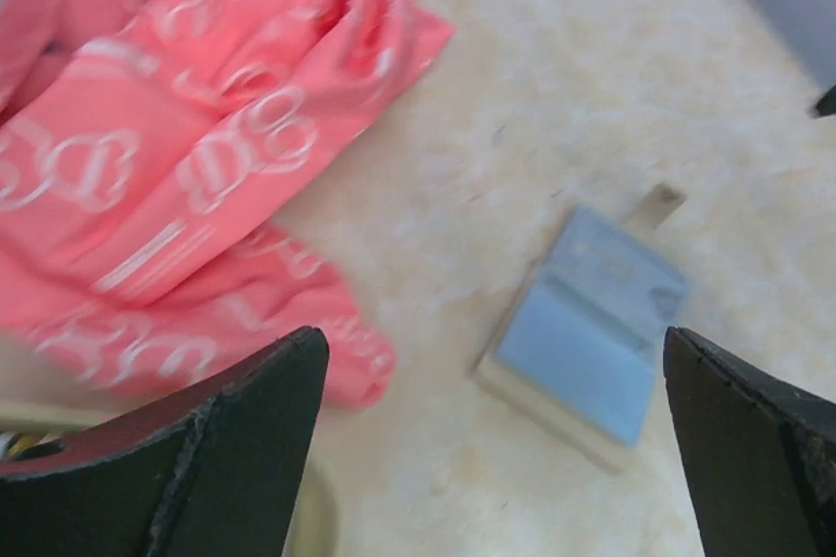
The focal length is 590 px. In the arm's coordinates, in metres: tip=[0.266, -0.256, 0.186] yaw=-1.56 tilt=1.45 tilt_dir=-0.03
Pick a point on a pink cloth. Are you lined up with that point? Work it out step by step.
Pink cloth: at (140, 134)
Going straight down, the gripper lands at: (367, 482)
Error right in the picture ≈ -0.123 m
Error up in the picture ≈ 0.111 m
Picture right, in the arm's axes = (cos(yaw), sin(yaw)) = (cos(-1.56), sin(-1.56)) = (0.011, -1.000)
Picture up, in the arm's axes = (-sin(yaw), cos(yaw)) = (1.000, 0.011)
Move = error right × picture right + error up × picture up = -0.123 × (0.011, -1.000) + 0.111 × (1.000, 0.011) = (0.110, 0.124) m
Goal = tip + move = (0.266, -0.256) + (0.110, 0.124) = (0.376, -0.132) m
Length of the move = √(0.110² + 0.124²) = 0.166 m
Lined up (within 0.02 m)? 0.166 ≥ 0.02, so no
